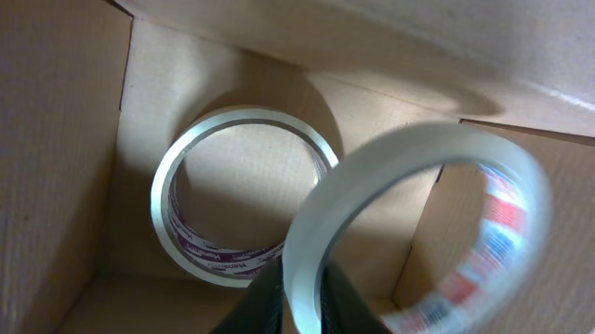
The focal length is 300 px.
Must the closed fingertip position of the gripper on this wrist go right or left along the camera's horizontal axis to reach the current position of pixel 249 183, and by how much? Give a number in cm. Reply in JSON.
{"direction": "left", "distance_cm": 2.6}

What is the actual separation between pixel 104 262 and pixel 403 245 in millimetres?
178

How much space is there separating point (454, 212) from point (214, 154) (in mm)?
139

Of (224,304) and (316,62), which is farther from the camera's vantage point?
(224,304)

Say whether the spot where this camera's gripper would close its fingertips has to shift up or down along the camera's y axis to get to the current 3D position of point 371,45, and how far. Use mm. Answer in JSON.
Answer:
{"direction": "up", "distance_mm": 66}

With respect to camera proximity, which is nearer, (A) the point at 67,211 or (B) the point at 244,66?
(A) the point at 67,211

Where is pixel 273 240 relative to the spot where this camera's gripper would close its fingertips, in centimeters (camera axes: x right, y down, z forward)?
(-1.4, 0.9, 8.2)

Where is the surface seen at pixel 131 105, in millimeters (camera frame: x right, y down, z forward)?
(-79, -29, 140)

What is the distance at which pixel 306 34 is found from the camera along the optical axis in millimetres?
87

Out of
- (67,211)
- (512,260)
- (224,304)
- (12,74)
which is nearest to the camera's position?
(12,74)

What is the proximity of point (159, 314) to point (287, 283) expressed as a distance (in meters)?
0.091

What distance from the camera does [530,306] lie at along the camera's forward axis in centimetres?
12.6

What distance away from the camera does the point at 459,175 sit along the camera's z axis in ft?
0.577

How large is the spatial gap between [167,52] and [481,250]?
0.589 ft

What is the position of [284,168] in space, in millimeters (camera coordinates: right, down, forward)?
(-9, 0, 166)

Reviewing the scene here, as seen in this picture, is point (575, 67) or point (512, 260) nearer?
point (575, 67)

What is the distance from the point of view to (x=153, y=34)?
134mm

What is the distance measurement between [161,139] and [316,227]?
10.1 centimetres

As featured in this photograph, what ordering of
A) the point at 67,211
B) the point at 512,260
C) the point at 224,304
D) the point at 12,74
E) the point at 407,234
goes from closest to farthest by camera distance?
the point at 12,74
the point at 67,211
the point at 512,260
the point at 224,304
the point at 407,234

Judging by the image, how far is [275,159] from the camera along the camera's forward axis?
0.164m

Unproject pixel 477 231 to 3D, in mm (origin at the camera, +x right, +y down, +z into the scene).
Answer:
(93, 34, 157)

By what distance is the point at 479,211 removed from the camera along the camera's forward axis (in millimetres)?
159

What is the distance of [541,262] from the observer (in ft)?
0.412

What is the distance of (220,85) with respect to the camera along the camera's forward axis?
0.147 meters

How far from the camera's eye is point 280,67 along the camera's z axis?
15.0cm

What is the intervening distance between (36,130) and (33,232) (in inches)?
1.30

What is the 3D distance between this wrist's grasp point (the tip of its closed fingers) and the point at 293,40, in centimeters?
7.6
